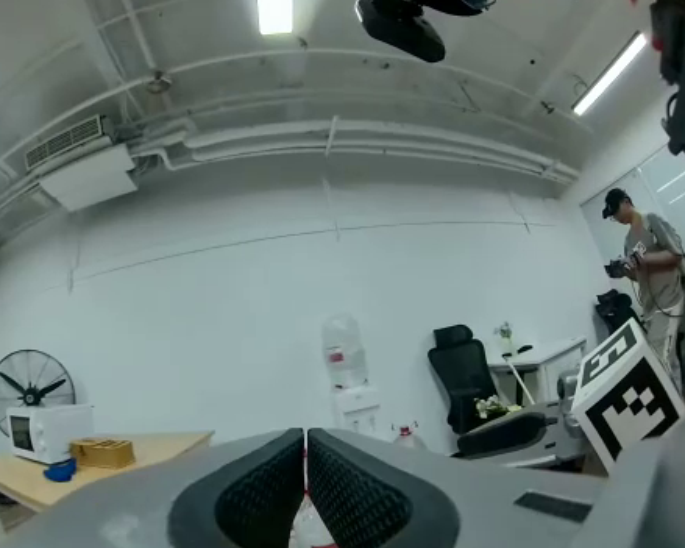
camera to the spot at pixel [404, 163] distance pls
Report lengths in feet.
about 8.6 ft
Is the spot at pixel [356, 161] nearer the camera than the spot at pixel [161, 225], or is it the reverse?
the spot at pixel [161, 225]
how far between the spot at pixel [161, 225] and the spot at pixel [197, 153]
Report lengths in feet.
about 2.4 ft
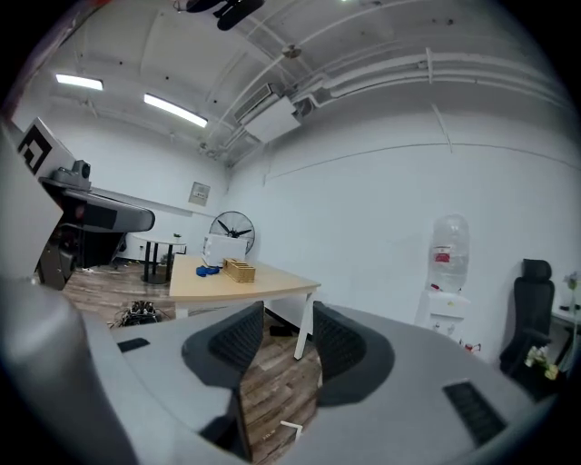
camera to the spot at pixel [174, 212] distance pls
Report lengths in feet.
about 8.4 ft
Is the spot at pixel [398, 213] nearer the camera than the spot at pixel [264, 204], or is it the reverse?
the spot at pixel [398, 213]
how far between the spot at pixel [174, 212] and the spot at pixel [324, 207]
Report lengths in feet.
about 10.5 ft
